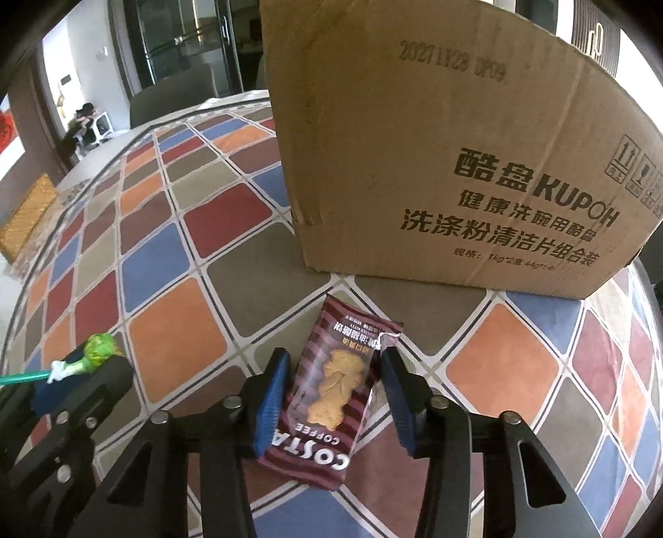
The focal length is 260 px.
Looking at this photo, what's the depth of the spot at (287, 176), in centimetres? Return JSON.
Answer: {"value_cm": 9.6}
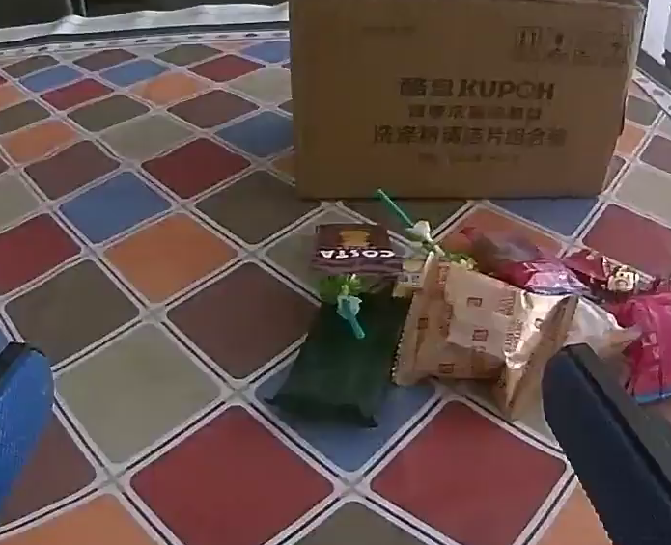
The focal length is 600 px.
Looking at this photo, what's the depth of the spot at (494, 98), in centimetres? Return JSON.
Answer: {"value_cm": 35.4}
